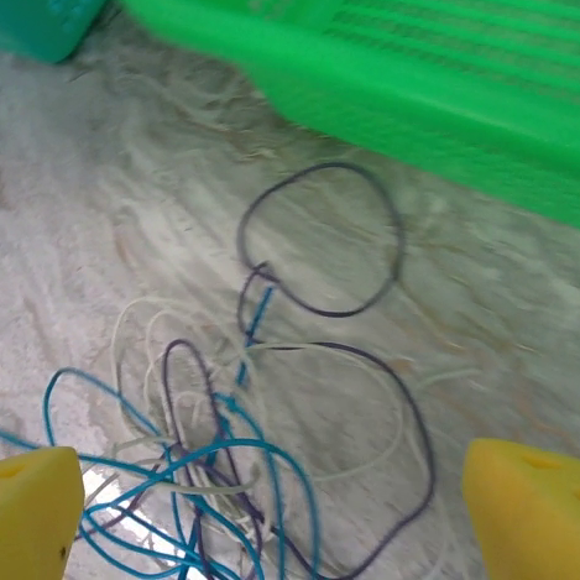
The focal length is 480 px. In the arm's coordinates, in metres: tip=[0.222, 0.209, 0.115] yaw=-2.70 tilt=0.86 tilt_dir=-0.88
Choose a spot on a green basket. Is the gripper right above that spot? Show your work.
Green basket: at (552, 66)
Going straight down, the gripper lands at: (345, 469)
Offset right in the image ≈ 0.102 m
Offset up in the image ≈ 0.157 m
Image right, in the arm's axes = (cos(yaw), sin(yaw)) = (cos(-2.70), sin(-2.70)) = (-0.904, -0.427)
Image up, in the arm's axes = (-sin(yaw), cos(yaw)) = (0.427, -0.904)
Move = offset right × image right + offset up × image up = 0.102 × (-0.904, -0.427) + 0.157 × (0.427, -0.904) = (-0.025, -0.185) m
New position = tip + move = (0.222, 0.209) + (-0.025, -0.185) = (0.197, 0.024) m
Length of the move = √((-0.025)² + (-0.185)²) = 0.187 m
Lined up (within 0.02 m)? 0.187 ≥ 0.02, so no
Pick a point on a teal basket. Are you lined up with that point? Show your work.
Teal basket: at (40, 22)
Going straight down, the gripper lands at: (345, 469)
Offset right in the image ≈ -0.142 m
Offset up in the image ≈ 0.232 m
Image right, in the arm's axes = (cos(yaw), sin(yaw)) = (cos(-2.70), sin(-2.70)) = (-0.904, -0.427)
Image up, in the arm's axes = (-sin(yaw), cos(yaw)) = (0.427, -0.904)
Move = offset right × image right + offset up × image up = -0.142 × (-0.904, -0.427) + 0.232 × (0.427, -0.904) = (0.227, -0.149) m
New position = tip + move = (0.222, 0.209) + (0.227, -0.149) = (0.449, 0.060) m
Length of the move = √(0.227² + (-0.149)²) = 0.272 m
Lined up (within 0.02 m)? 0.272 ≥ 0.02, so no
